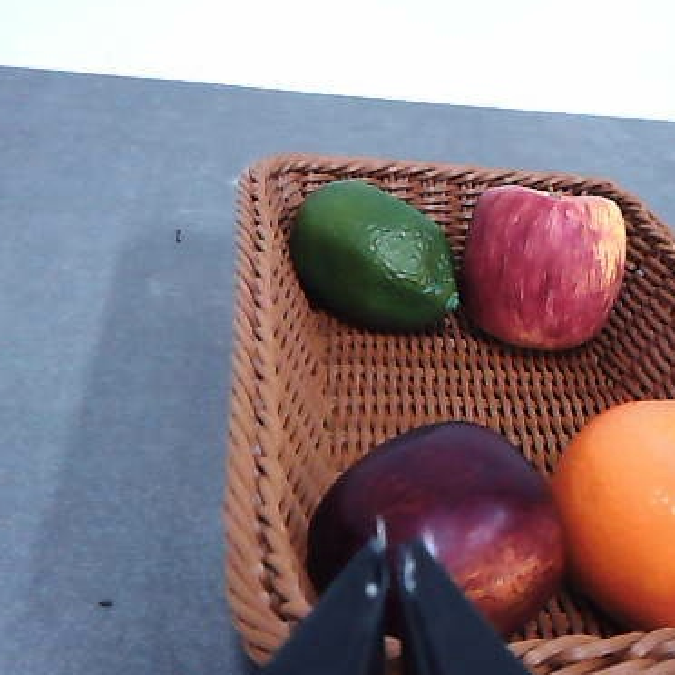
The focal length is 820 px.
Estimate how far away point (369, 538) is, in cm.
20.1
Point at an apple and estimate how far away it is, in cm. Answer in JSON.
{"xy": [545, 253], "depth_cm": 33.5}
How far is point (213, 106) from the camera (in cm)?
63.3
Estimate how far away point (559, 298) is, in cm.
34.0
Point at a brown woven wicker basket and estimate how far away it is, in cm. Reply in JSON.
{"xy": [323, 389], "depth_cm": 33.2}
